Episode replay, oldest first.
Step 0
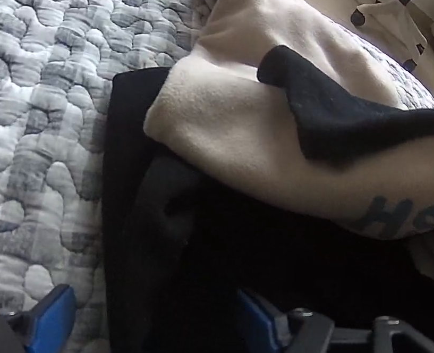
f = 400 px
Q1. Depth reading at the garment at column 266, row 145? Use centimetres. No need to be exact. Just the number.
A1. 17

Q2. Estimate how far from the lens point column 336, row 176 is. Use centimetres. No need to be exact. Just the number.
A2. 16

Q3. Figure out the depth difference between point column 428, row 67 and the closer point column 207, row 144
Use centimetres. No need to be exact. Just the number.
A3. 160

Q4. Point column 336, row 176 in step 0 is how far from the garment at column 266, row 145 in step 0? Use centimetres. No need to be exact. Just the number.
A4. 3

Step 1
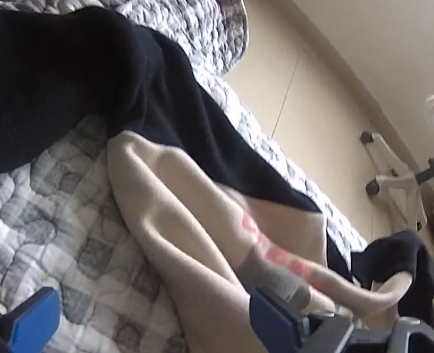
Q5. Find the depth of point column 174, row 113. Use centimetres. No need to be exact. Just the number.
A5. 25

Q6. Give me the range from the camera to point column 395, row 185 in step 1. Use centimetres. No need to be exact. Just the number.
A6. 167

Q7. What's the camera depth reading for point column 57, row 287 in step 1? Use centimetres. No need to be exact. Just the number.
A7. 17

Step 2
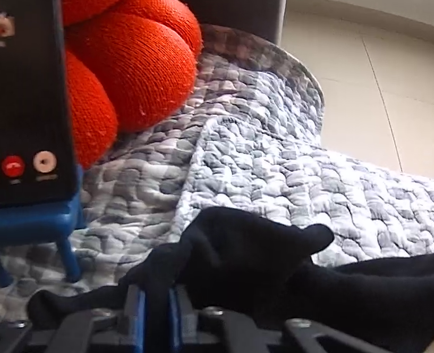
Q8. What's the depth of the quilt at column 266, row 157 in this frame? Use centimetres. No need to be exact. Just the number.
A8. 35

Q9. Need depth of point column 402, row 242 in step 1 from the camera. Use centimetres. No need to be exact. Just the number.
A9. 34

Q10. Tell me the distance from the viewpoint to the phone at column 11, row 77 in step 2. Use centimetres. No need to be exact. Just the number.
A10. 21

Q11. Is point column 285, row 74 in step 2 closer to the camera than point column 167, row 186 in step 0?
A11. No

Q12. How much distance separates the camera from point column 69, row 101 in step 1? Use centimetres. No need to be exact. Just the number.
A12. 20

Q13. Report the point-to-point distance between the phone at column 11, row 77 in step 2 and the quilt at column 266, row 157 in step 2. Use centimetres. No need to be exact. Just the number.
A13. 22

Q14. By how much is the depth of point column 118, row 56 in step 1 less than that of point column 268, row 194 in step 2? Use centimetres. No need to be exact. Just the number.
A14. 9

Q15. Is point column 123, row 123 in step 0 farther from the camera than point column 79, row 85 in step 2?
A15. No

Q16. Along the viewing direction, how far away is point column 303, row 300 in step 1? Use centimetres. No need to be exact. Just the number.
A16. 25

